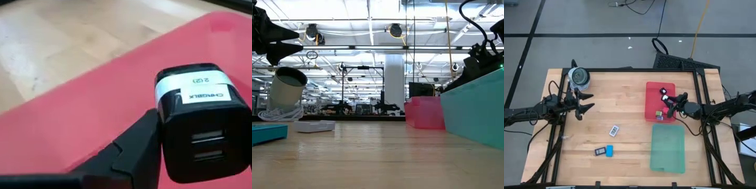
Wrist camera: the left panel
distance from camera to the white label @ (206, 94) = 4 in.
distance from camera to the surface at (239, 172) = 4 in.
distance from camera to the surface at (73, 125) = 9 in.
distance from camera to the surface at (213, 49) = 10 in.
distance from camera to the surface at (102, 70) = 8 in.
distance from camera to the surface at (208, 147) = 4 in.
